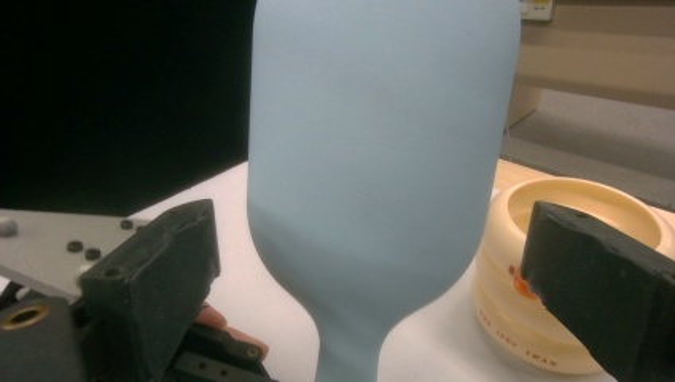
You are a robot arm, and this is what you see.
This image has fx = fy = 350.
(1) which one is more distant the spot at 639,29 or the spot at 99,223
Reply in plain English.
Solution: Between the spot at 639,29 and the spot at 99,223, the greater distance from the camera belongs to the spot at 639,29.
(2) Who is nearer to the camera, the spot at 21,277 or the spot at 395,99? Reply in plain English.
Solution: Of the spot at 21,277 and the spot at 395,99, nearest the camera position is the spot at 395,99.
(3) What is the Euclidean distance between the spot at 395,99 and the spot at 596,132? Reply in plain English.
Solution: The 3D distance between the spot at 395,99 and the spot at 596,132 comes to 86.1 inches.
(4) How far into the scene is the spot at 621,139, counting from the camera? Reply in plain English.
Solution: The camera is separated from the spot at 621,139 by 67.2 inches.
